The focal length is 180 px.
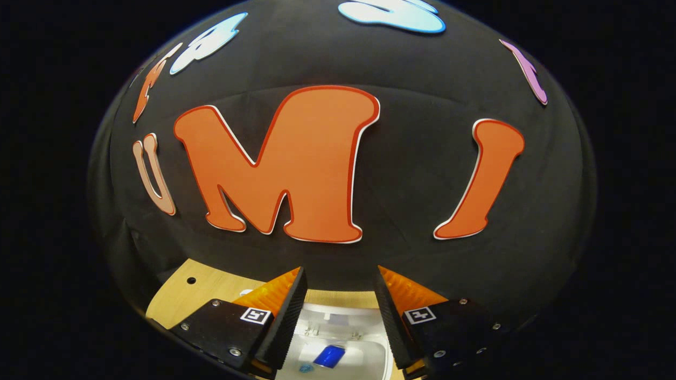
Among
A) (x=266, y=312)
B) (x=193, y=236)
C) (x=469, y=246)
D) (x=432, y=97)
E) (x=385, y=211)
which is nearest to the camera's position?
(x=266, y=312)

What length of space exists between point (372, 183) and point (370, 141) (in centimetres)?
6.5

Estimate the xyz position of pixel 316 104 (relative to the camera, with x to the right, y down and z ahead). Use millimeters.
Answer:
(-24, -109, 174)

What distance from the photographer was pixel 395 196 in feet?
0.785

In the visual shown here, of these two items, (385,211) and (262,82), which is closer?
(262,82)

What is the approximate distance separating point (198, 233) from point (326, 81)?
50.9cm

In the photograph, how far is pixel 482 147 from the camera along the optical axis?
0.594 feet

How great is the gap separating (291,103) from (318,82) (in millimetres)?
42

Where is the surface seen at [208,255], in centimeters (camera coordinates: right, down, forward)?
(-45.8, 25.8, 44.0)

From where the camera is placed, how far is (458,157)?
0.198 m

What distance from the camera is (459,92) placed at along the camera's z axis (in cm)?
14.8

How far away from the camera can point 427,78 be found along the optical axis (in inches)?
5.79

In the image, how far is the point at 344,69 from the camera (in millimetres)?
153

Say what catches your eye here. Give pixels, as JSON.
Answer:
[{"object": "blue pop can", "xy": [330, 356]}, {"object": "upright lid", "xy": [338, 319]}]

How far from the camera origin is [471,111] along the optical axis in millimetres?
159

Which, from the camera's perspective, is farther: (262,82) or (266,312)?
(262,82)

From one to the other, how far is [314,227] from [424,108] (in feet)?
0.822

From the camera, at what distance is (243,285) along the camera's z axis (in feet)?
1.577
